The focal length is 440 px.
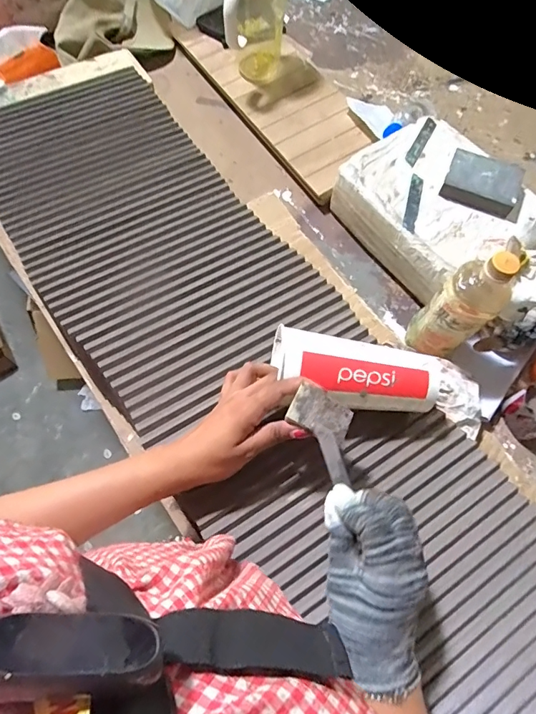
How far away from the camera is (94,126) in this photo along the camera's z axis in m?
0.66

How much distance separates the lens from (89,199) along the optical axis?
23.78 inches

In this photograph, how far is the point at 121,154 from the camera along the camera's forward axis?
2.110 ft

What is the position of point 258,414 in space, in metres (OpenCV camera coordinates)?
(-0.010, 0.053, 0.411)

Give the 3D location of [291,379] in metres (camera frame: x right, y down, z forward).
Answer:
(0.022, 0.021, 0.421)

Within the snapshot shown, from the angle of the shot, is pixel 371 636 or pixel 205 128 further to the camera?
pixel 205 128

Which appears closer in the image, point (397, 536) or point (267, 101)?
point (397, 536)

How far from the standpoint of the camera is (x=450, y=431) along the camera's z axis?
50.2 centimetres

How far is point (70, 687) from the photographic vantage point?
15.1 centimetres

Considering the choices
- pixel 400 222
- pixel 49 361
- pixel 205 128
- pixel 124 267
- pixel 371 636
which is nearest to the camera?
pixel 371 636

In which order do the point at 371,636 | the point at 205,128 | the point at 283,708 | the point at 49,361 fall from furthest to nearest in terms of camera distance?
1. the point at 49,361
2. the point at 205,128
3. the point at 371,636
4. the point at 283,708

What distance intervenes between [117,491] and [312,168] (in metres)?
0.60

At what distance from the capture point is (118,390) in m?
0.49

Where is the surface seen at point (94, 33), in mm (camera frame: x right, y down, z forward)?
(-327, -605, 807)

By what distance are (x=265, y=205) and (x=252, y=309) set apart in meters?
0.28

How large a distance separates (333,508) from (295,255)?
34.4 centimetres

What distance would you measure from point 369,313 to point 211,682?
0.56m

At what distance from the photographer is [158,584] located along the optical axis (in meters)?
0.25

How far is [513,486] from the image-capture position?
47.9 centimetres

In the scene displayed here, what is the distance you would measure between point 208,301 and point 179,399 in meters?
0.13

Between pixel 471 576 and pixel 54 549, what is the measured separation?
0.40 m

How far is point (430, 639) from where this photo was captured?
420 mm

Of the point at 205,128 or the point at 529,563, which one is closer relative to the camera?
the point at 529,563
